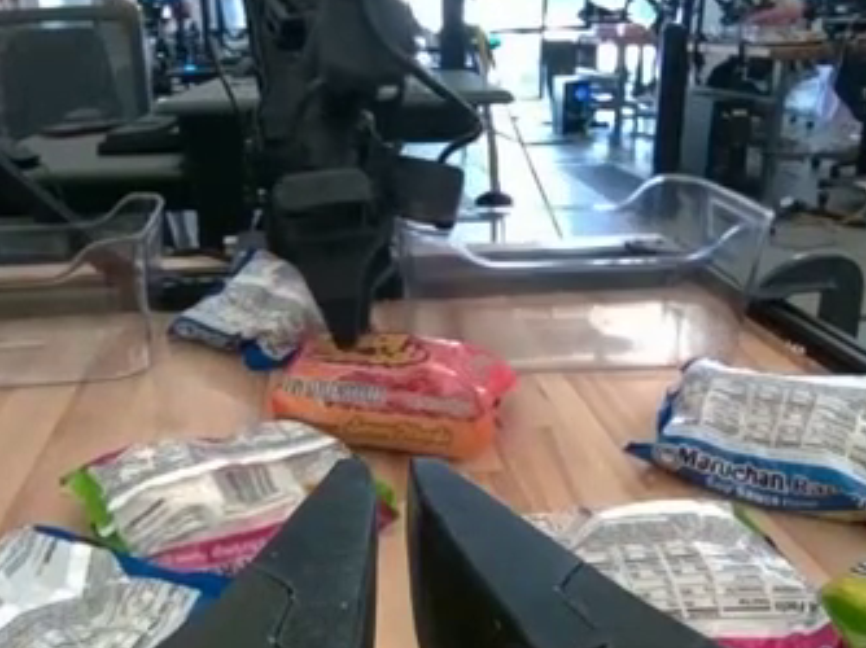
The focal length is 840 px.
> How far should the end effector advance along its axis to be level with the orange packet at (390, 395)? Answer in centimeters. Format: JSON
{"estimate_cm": 36}
